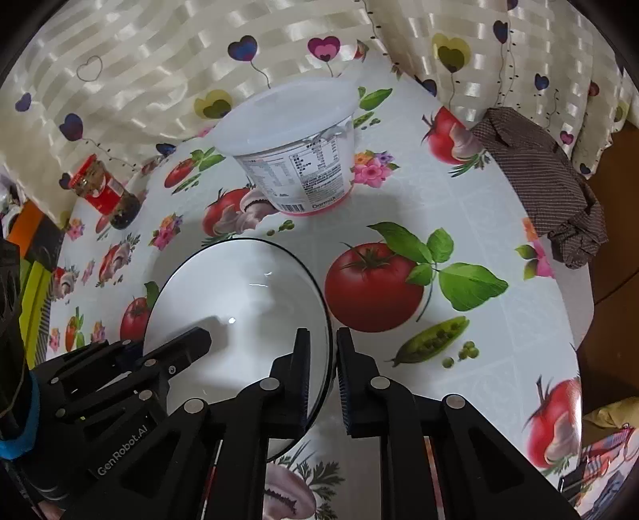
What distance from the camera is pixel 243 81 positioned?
0.976 ft

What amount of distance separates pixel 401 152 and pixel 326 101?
106 mm

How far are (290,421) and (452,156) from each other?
227 mm

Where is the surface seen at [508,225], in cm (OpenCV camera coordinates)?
(14.2, -3.5, 14.2)

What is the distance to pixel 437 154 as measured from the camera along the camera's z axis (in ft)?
0.623

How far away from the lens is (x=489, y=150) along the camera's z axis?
1.092ft

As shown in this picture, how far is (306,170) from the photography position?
16.1cm

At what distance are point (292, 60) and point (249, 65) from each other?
6.9 cm

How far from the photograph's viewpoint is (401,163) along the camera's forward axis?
0.684 ft

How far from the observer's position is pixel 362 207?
201 millimetres

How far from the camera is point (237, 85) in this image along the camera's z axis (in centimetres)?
30.0

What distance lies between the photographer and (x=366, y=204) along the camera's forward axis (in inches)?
7.90

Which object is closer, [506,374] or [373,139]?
[506,374]

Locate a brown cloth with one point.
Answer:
(539, 180)

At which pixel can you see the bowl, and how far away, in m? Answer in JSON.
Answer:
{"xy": [240, 288], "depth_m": 0.157}

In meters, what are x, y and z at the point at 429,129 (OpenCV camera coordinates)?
(0.110, -0.142, 0.196)

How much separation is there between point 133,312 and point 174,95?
0.350m

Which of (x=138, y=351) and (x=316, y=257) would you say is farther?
(x=316, y=257)

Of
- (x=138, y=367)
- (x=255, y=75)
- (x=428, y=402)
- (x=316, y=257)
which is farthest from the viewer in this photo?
(x=255, y=75)

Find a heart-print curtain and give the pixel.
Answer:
(160, 60)
